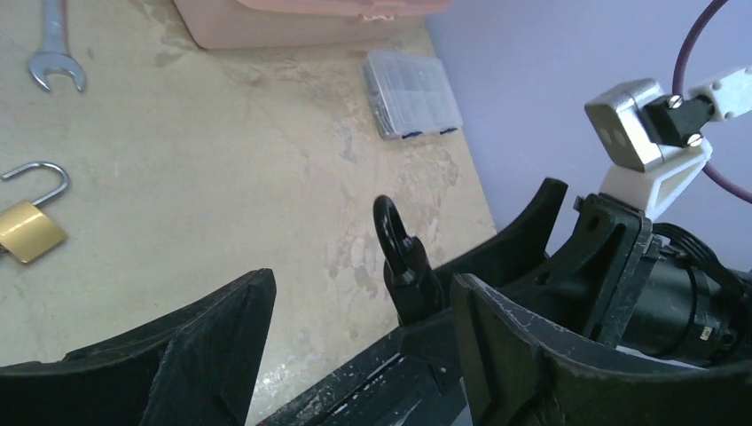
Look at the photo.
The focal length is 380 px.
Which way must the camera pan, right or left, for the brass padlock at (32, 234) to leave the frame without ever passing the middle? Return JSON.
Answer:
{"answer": "right"}
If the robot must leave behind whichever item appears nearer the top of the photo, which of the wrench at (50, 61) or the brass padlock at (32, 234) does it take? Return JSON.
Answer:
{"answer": "the brass padlock"}
